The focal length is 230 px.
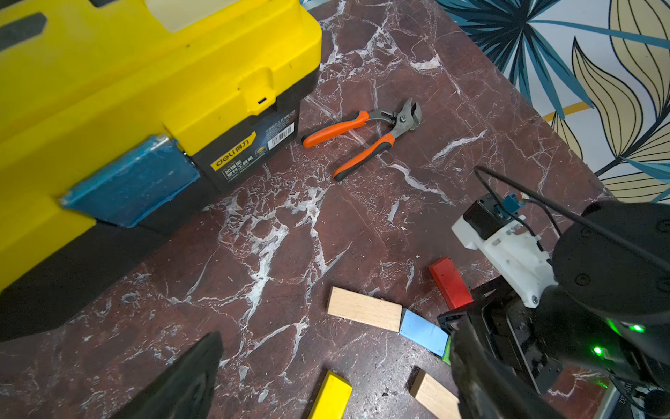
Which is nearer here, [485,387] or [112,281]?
[485,387]

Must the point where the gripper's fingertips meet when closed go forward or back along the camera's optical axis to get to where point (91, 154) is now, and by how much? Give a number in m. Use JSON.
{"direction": "forward", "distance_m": 0.036}

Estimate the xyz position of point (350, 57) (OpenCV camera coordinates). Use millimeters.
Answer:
(26, -238, 395)

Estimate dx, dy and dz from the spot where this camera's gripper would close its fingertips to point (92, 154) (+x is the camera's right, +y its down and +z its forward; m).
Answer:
(-0.136, -0.079, 0.036)

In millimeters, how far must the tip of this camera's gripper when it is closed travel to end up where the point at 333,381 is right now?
204

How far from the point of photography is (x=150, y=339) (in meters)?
0.25

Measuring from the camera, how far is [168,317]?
25.7 cm

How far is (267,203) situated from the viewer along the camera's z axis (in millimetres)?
308

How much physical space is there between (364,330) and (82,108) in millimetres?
303

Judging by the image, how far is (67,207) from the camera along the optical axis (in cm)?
13.2

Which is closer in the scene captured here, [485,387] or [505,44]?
[485,387]

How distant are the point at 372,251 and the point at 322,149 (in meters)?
0.15

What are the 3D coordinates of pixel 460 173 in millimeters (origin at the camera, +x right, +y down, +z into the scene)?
(202, -53, 376)

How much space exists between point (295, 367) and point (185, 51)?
29.0cm

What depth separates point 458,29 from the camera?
46.3 centimetres

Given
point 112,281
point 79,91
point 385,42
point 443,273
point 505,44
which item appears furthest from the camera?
point 505,44

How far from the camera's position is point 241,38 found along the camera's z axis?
0.504 ft

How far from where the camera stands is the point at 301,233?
30.6 cm

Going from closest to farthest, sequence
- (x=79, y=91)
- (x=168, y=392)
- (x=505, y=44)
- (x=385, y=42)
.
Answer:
(x=168, y=392) → (x=79, y=91) → (x=385, y=42) → (x=505, y=44)

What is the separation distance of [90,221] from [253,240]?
0.16 m

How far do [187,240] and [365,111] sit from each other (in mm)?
289

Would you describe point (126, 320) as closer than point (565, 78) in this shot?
Yes

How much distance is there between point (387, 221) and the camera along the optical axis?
332 millimetres

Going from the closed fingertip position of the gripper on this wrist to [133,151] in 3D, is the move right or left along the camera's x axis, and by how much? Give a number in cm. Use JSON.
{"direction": "left", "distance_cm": 12.4}

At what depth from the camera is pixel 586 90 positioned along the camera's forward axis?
42.2cm

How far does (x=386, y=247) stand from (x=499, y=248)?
0.14 metres

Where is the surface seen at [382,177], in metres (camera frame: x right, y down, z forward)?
(0.072, -0.043, 0.348)
